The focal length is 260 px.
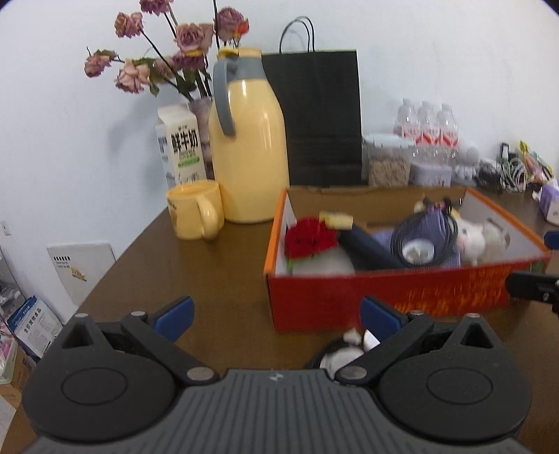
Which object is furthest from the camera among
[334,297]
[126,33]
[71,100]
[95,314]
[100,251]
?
[100,251]

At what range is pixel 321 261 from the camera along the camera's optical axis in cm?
25.8

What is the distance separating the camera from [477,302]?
0.201 metres

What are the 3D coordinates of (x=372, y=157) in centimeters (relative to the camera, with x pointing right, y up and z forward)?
(21.1, 17.0, 54.0)

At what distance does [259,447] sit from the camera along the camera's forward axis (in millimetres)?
36

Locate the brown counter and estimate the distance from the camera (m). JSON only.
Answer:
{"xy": [210, 265], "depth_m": 0.353}

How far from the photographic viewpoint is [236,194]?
445 mm

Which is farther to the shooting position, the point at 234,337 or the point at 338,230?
the point at 338,230

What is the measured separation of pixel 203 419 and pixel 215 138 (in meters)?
0.434

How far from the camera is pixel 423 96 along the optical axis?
1.853ft

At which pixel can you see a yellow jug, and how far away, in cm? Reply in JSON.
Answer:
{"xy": [250, 150], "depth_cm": 41.2}

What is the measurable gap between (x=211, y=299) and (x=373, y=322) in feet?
0.697

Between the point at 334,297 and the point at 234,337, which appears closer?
the point at 334,297

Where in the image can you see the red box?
(384, 293)

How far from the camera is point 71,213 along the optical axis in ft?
2.467

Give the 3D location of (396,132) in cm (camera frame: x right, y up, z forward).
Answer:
(31.6, 27.1, 60.9)

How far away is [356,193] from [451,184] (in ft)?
1.396

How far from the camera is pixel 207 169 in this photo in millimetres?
553

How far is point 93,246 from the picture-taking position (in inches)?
31.64

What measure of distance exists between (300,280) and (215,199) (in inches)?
10.79
